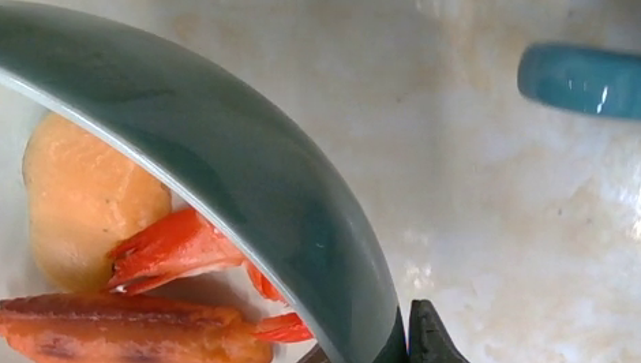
Question: Tell me how far into the scene pixel (373, 107) sits, measured from the camera. (Unit: centimeters) Number only.
Answer: 24.7

Question: Pixel (235, 362) or the bowl located at (237, 156), farther from camera?
Answer: pixel (235, 362)

Question: camera to pixel (484, 73) distance pls
(Unit: centimeters) Number only.
Answer: 22.8

Question: Distance between pixel (539, 97) and pixel (484, 73) please
(Unit: centimeters) Number only.
Answer: 8.0

Question: Does pixel (109, 178) appear closer to the camera than pixel (363, 337) in this picture?
Answer: No

Question: Say how far pixel (109, 178) is from the bowl located at (237, 156). (Unit: centimeters) Number only.
Answer: 7.6

Question: What distance separates pixel (523, 79) from the camera, in centimeters? Number only.
Answer: 15.7

